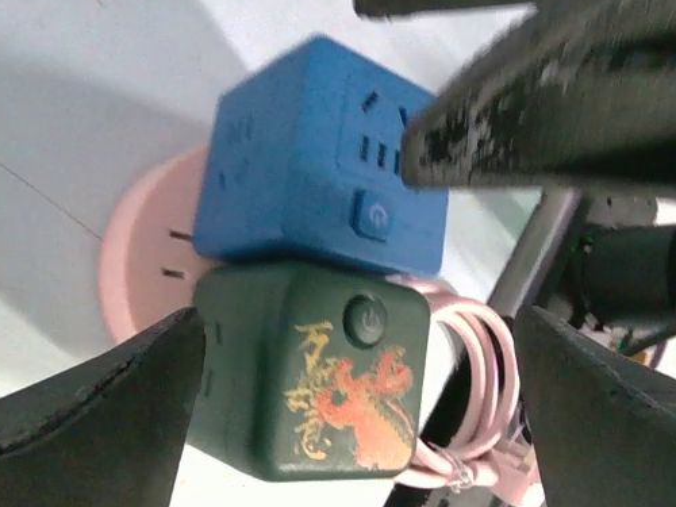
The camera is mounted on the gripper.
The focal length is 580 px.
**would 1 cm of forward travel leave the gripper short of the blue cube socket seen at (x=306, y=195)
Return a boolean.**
true

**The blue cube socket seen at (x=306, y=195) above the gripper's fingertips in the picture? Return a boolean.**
true

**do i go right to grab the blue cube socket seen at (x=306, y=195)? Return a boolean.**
false

